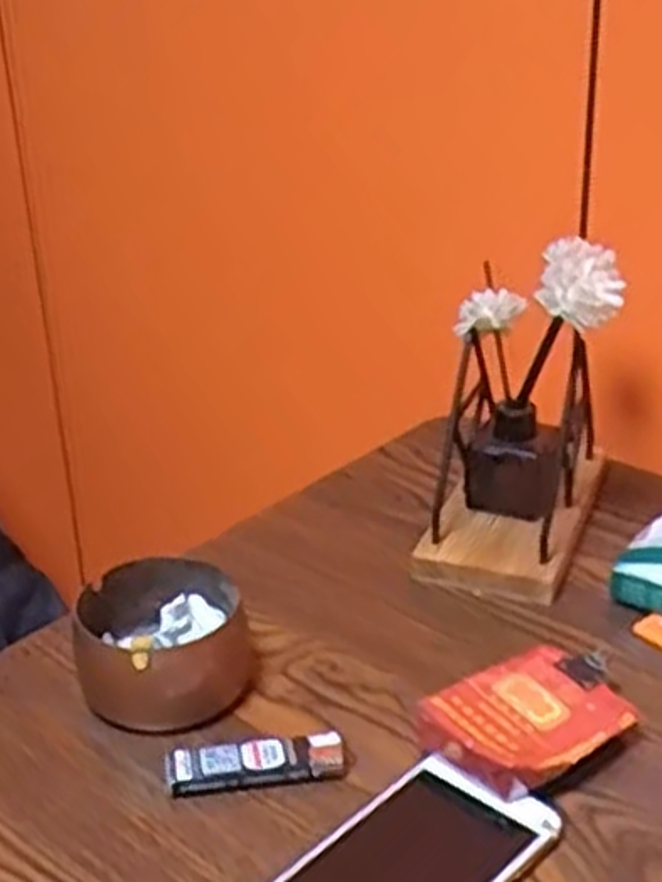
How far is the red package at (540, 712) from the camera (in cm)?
52.5
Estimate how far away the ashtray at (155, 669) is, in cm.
58.8
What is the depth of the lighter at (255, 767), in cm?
52.7
